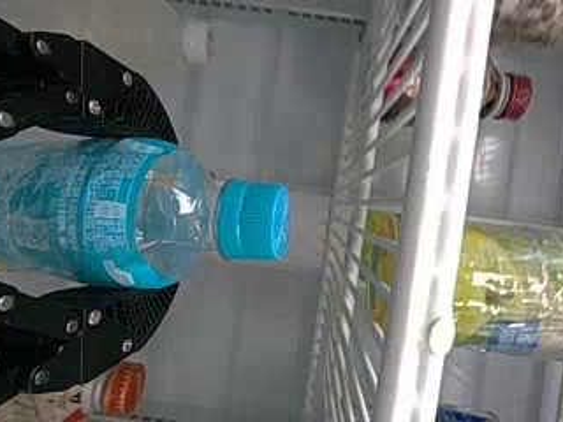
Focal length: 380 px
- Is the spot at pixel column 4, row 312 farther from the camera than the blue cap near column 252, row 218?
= no
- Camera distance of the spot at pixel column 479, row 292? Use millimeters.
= 144
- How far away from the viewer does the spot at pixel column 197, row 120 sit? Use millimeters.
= 452
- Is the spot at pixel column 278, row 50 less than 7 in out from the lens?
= no
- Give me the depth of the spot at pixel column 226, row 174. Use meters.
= 0.452
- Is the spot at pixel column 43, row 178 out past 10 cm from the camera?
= yes
